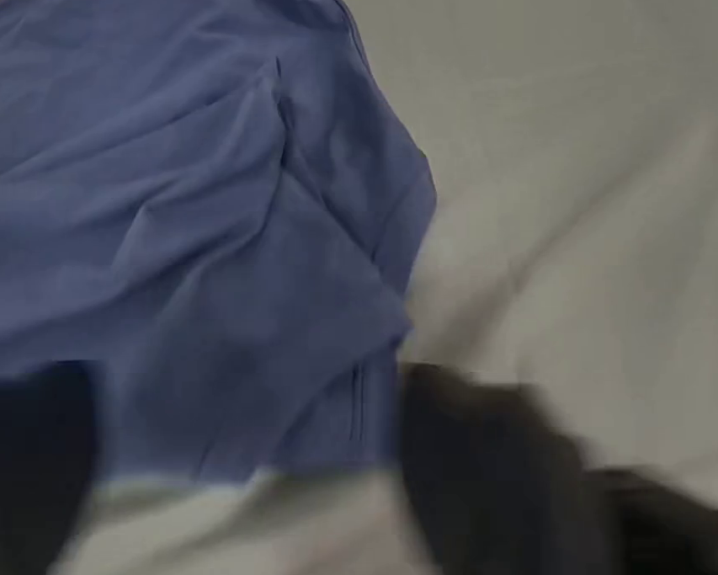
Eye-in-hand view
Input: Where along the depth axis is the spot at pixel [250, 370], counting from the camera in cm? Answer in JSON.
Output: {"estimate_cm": 16.8}
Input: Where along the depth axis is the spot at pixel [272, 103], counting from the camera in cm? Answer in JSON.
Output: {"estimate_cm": 20.8}
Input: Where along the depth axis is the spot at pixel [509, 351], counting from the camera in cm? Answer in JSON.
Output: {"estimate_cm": 19.6}
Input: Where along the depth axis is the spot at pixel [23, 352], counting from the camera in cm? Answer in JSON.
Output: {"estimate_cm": 16.3}
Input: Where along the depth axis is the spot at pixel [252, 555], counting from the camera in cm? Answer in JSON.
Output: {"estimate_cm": 15.9}
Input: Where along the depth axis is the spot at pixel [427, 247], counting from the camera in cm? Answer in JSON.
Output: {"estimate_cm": 21.1}
